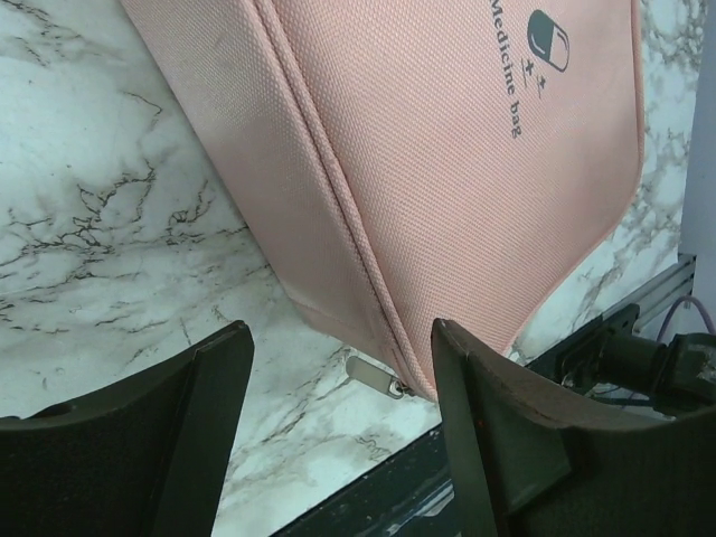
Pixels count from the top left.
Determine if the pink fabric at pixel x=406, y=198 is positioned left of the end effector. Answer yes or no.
no
